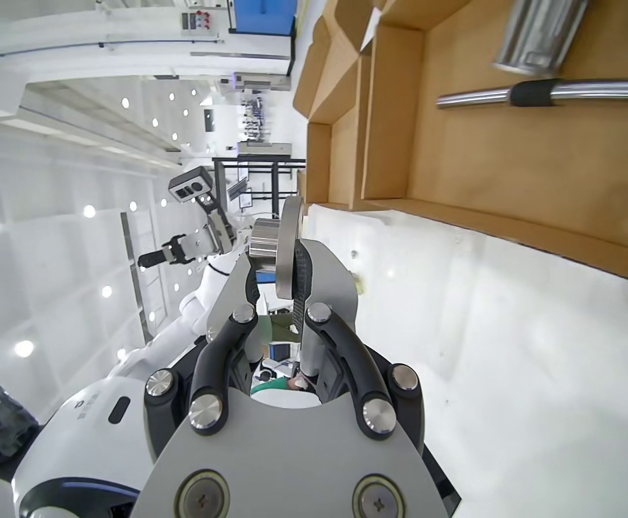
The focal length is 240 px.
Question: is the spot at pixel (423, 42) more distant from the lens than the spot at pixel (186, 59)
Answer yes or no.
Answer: No.

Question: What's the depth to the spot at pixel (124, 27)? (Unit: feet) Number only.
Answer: 9.7

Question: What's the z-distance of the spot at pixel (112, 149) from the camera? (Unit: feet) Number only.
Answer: 12.5

